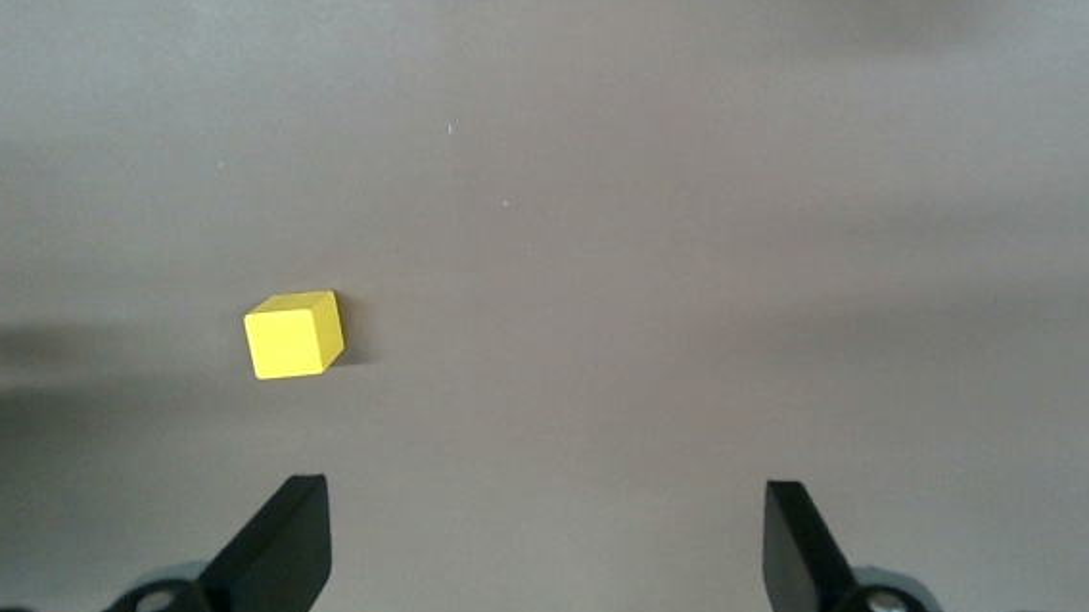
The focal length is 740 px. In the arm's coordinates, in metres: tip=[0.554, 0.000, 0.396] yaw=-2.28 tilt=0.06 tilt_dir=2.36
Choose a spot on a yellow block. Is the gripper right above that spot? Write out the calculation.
Yellow block: at (294, 330)
Spot straight below the gripper: (585, 215)
Error right in the image ≈ -0.204 m
Error up in the image ≈ -0.072 m
Image right, in the arm's axes = (cos(yaw), sin(yaw)) = (cos(-2.28), sin(-2.28)) = (-0.651, -0.759)
Image up, in the arm's axes = (-sin(yaw), cos(yaw)) = (0.759, -0.651)
Move = error right * image right + error up * image up = -0.204 * (-0.651, -0.759) + (-0.072) * (0.759, -0.651) = (0.078, 0.202) m
New position = tip + move = (0.554, 0.000) + (0.078, 0.202) = (0.632, 0.202) m
Length of the move = sqrt(0.078^2 + 0.202^2) = 0.217 m
Lined up (within 0.02 m)? 0.217 >= 0.02, so no
